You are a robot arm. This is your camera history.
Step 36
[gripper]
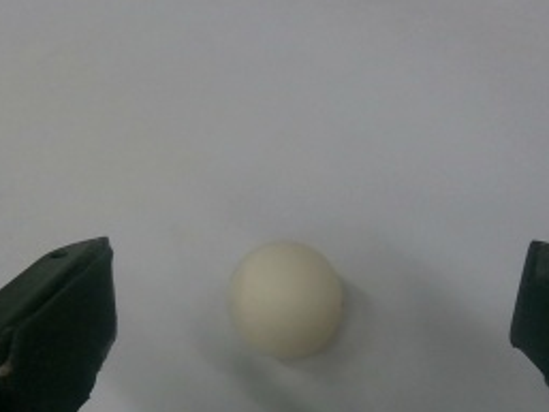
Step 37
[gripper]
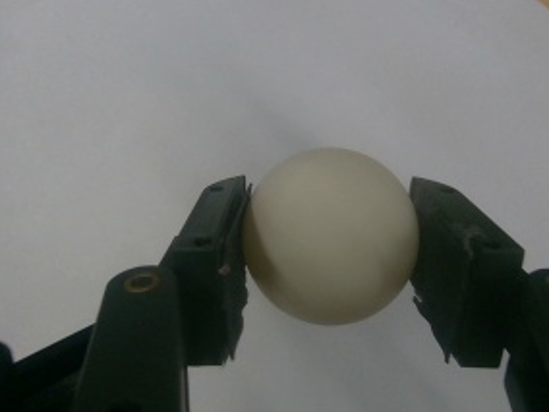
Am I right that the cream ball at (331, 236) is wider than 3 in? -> No.
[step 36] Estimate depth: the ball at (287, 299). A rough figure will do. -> The camera is 6 in from the ball at (287, 299).
